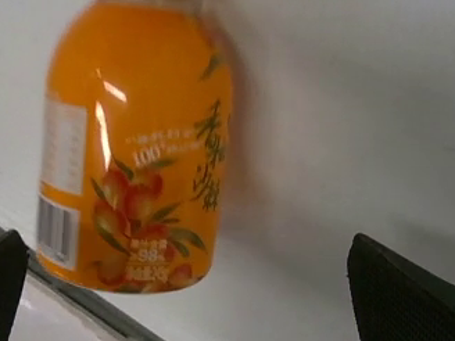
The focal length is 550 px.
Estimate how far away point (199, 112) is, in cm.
16.1
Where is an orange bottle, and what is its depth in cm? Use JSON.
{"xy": [139, 107], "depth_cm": 15.4}
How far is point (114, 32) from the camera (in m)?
0.156
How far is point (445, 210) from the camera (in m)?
0.177
